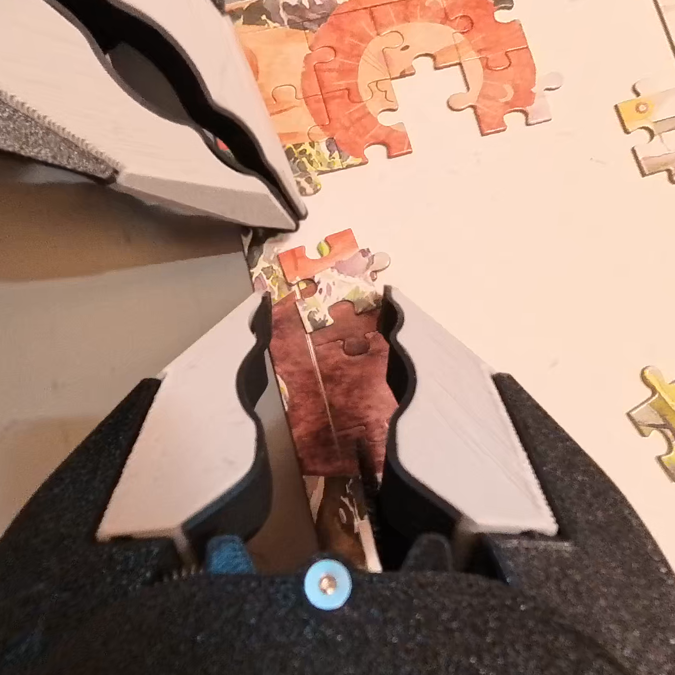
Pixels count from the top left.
Question: If you measured from the camera, would pixel 484,442 or pixel 151,247 be closer?
Answer: Pixel 484,442

Question: If you measured from the camera, would pixel 409,588 or pixel 148,96 be closer?
Answer: Pixel 409,588

Question: What distance is there between pixel 484,442 and pixel 409,588? Roughly is fine.
Answer: Around 3 cm

Question: the depth at pixel 429,160? Roughly is fine.
Answer: Around 17 cm

Question: In this picture, how far from the camera is pixel 310,295? Roughly is fine.
Answer: Around 16 cm

Question: Give the depth of pixel 628,84 relative to the camera. Roughly is fine.
Answer: Around 17 cm

